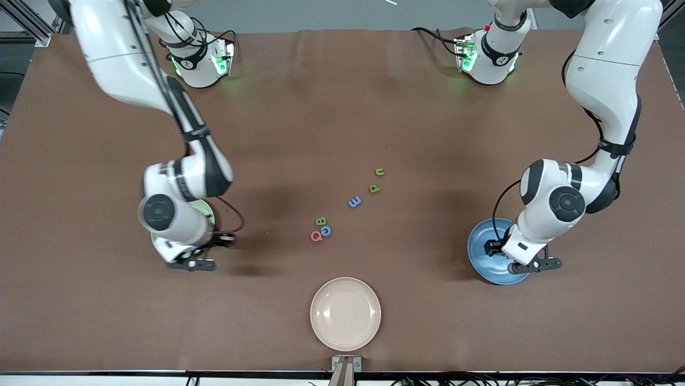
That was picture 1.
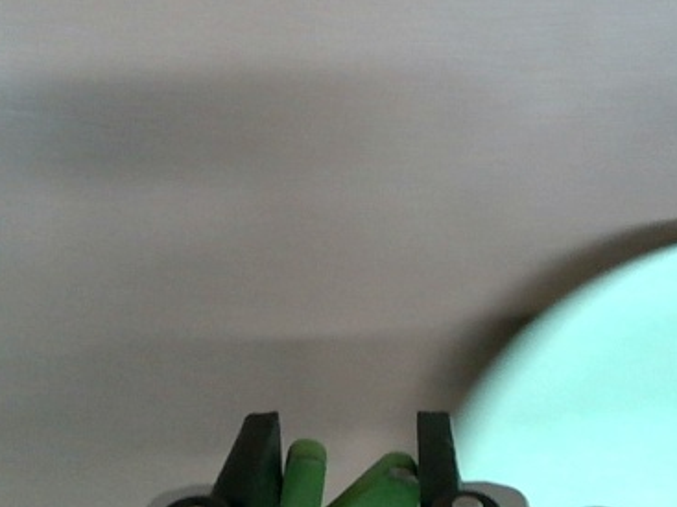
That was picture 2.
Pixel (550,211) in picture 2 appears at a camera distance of 0.21 m.
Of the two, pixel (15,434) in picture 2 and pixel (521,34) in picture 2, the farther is pixel (15,434) in picture 2.
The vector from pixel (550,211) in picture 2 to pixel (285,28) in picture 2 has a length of 0.09 m.
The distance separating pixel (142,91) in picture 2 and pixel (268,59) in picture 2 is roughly 0.04 m.
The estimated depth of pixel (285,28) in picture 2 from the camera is 0.20 m.
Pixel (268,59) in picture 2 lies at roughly 0.20 m from the camera.
